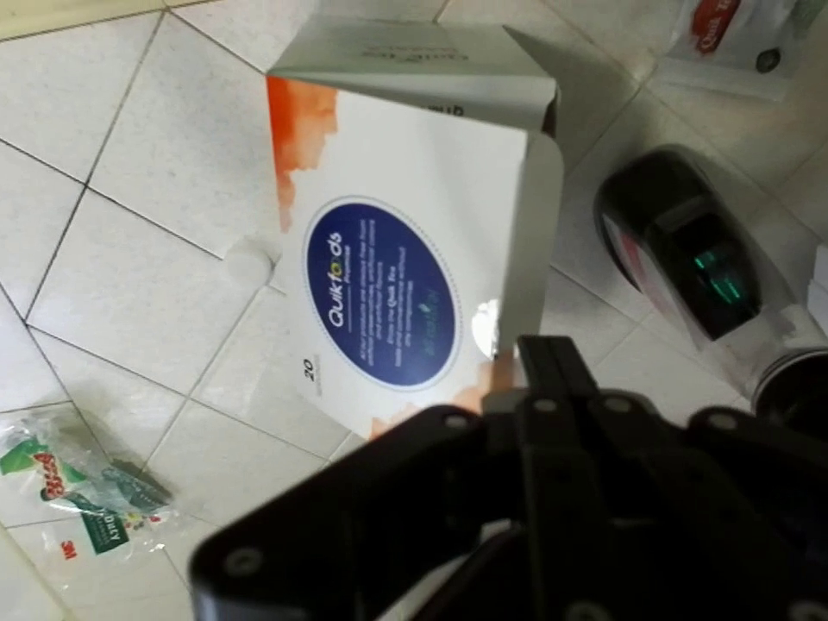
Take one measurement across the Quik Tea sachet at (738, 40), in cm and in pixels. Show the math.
Real size ≈ 6.7 cm
Opposite edges: (671, 29), (798, 51)
Apparent size = sqrt((798 - 671)^2 + (51 - 29)^2) = 129 px
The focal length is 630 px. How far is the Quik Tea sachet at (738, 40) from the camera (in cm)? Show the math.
Distance = focal length * real size / apparent size = 630 * 6.7 / 129 = 32.7 cm
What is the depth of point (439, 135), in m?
0.18
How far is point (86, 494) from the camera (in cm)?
43.5
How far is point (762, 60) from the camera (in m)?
0.33
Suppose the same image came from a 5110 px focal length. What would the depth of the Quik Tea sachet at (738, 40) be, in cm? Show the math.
Distance = focal length * real size / apparent size = 5110 * 6.7 / 129 = 265.4 cm
